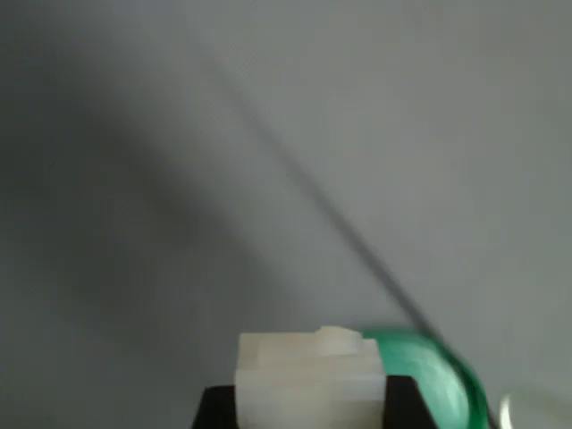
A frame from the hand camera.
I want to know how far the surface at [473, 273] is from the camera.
From the viewpoint of this photo, the surface at [473, 273] is 0.203 meters away.
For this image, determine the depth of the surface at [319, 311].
The surface at [319, 311] appears at a camera distance of 0.196 meters.
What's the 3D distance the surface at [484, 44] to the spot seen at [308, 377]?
In the real scene, the surface at [484, 44] and the spot seen at [308, 377] are separated by 0.131 meters, point to point.
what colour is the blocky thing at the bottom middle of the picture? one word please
white
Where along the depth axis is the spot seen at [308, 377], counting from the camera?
The spot seen at [308, 377] is at a depth of 0.093 meters.
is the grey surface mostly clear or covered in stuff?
mostly clear
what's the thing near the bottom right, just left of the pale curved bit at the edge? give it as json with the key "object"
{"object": "rounded green thing, maybe a lid or dish"}
